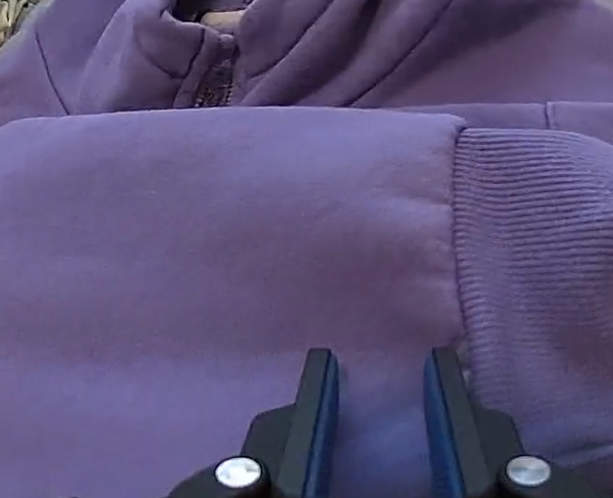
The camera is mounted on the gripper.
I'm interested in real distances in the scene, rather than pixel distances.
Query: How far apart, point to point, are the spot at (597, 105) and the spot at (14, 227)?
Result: 7.6 in
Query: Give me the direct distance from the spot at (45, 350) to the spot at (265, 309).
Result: 2.7 in
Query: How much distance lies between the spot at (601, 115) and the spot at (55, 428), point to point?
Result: 7.3 in
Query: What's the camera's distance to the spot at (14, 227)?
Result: 6.7 in
